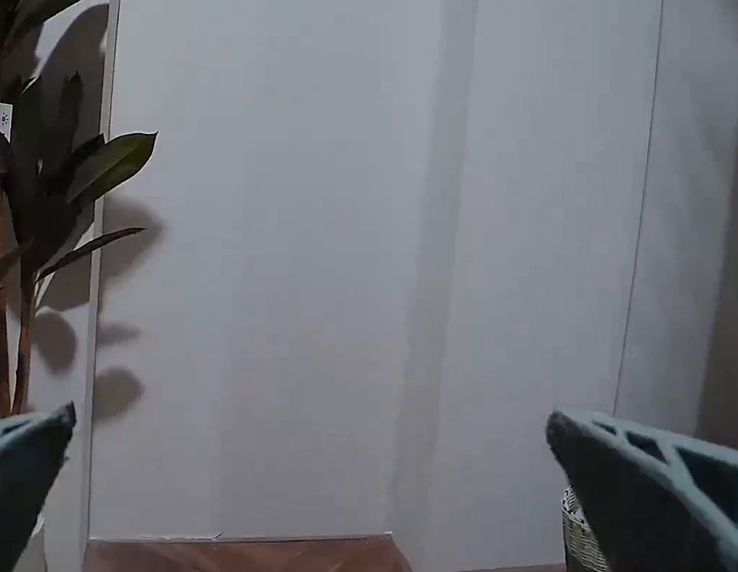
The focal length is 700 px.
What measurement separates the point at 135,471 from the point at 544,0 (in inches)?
59.76

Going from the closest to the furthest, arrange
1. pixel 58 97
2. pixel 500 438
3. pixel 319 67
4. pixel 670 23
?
pixel 58 97 → pixel 319 67 → pixel 500 438 → pixel 670 23

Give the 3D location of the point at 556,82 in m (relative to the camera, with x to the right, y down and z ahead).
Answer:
(0.453, -0.479, 1.634)

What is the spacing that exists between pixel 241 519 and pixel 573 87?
1.376m

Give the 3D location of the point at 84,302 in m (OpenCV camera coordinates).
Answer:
(-0.594, 0.041, 1.423)

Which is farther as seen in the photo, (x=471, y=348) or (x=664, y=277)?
(x=664, y=277)

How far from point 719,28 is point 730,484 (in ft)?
7.370

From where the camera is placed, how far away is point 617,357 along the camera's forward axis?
1.811 m

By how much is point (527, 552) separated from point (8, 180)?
156.3 centimetres

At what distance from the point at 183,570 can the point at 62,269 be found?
78.6cm

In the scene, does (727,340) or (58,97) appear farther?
(727,340)

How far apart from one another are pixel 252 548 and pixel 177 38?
1.283 metres

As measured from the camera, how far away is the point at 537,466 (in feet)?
6.005

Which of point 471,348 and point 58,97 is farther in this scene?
point 471,348

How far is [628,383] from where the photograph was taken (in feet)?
6.770

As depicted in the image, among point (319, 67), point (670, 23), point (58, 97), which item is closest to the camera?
point (58, 97)

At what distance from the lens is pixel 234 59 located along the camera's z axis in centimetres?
160.0

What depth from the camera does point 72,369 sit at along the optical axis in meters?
1.455

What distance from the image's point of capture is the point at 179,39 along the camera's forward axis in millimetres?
1558

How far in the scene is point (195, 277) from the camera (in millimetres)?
1672

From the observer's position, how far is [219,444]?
1767 mm

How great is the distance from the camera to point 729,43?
1.968 metres

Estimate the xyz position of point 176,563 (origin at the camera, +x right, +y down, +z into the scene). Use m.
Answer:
(-0.460, 0.680, 1.672)
